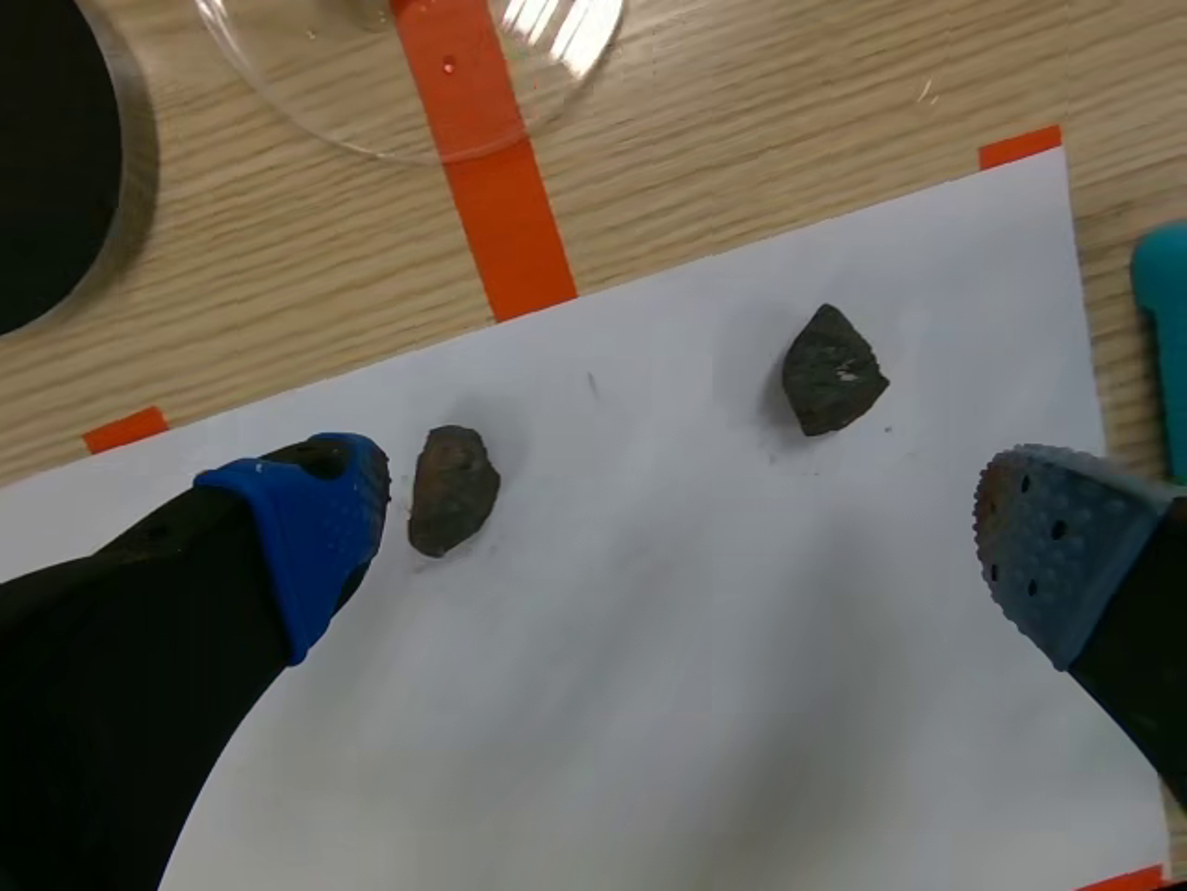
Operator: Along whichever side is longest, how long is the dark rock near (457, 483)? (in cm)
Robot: 2.9 cm.
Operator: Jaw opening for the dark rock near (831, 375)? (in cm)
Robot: 2.1 cm.
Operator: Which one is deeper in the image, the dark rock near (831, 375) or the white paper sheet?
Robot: The white paper sheet.
